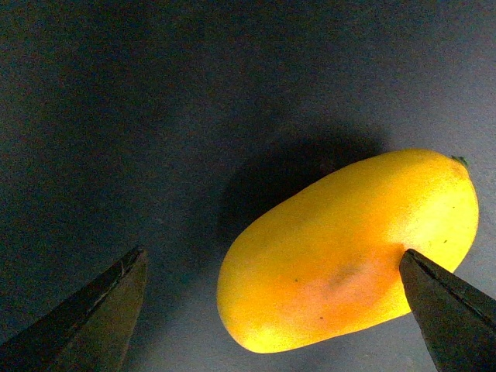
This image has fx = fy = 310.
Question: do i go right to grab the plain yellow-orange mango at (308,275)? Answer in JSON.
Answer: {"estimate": true}

